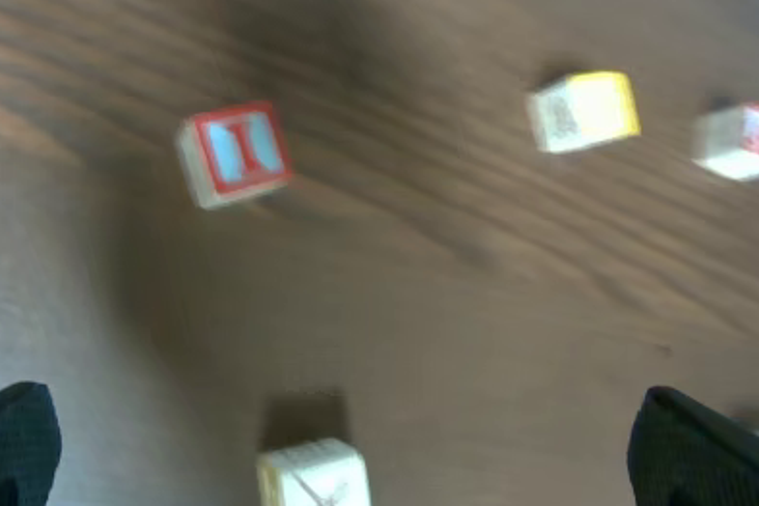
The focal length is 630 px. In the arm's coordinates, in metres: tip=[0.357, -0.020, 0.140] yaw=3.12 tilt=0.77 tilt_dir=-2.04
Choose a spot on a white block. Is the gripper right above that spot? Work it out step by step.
White block: at (744, 136)
Going straight down, the gripper lands at: (175, 370)
Offset right in the picture ≈ 0.282 m
Offset up in the picture ≈ 0.119 m
Picture right, in the arm's axes = (cos(yaw), sin(yaw)) = (cos(3.12), sin(3.12)) = (-1.000, 0.022)
Picture up, in the arm's axes = (-sin(yaw), cos(yaw)) = (-0.022, -1.000)
Move = offset right · picture right + offset up · picture up = 0.282 · (-1.000, 0.022) + 0.119 · (-0.022, -1.000) = (-0.285, -0.113) m
Target = tip + move = (0.357, -0.020) + (-0.285, -0.113) = (0.072, -0.133) m
Length of the move = √((-0.285)² + (-0.113)²) = 0.307 m
Lined up (within 0.02 m)? 0.307 ≥ 0.02, so no
